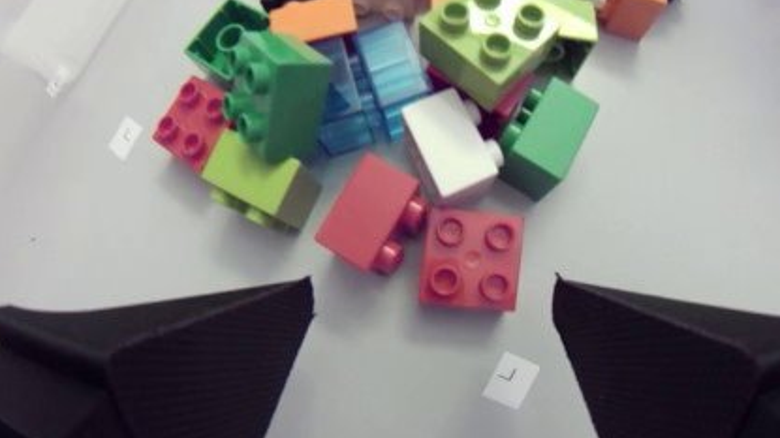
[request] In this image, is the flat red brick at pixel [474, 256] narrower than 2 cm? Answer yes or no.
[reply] No
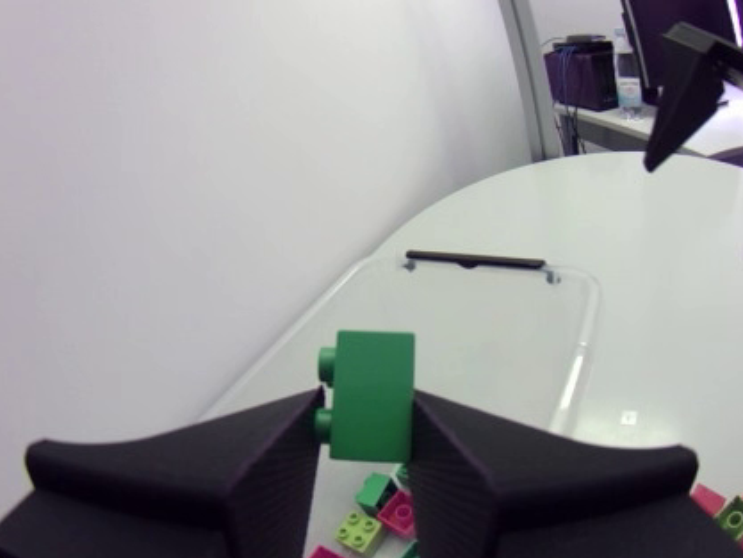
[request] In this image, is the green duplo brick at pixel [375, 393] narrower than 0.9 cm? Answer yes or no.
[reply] No
